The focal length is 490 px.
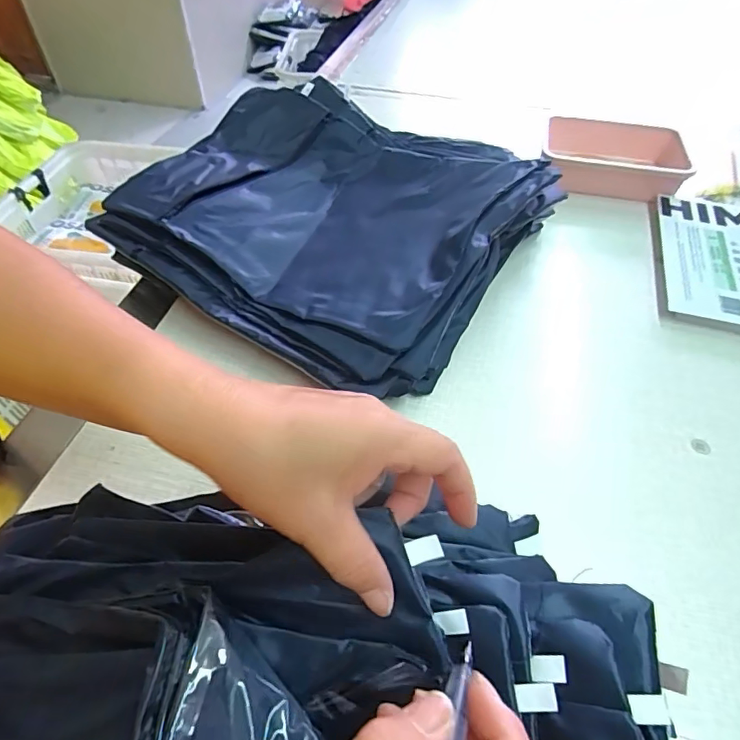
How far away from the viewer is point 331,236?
498mm

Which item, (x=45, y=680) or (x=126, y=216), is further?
(x=126, y=216)

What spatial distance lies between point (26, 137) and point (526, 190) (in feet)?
6.714

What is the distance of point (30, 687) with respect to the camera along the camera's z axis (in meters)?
0.205

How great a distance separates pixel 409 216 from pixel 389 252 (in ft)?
0.202

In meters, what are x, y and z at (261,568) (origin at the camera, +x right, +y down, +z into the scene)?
(-0.049, 0.089, 0.222)

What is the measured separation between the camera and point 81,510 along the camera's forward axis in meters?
0.272

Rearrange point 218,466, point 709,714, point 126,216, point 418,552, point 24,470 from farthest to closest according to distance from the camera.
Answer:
point 126,216 → point 24,470 → point 709,714 → point 418,552 → point 218,466

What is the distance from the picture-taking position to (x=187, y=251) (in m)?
0.431

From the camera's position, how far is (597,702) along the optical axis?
8.29 inches

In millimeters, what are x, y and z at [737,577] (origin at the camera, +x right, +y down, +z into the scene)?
(233, 132, 314)

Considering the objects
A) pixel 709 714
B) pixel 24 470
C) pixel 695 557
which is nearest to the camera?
pixel 709 714

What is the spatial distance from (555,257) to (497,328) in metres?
0.134

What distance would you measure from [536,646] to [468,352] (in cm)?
25.4

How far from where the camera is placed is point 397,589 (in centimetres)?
22.3

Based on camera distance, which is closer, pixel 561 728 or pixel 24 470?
pixel 561 728

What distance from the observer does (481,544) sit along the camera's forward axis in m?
0.273

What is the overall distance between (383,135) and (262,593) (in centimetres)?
53.5

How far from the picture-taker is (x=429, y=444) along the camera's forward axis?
0.215 meters

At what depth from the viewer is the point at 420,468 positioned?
21.8 cm

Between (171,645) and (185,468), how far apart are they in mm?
178

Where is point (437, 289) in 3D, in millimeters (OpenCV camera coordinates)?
(54, -65, 397)

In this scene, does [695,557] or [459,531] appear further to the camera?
[695,557]
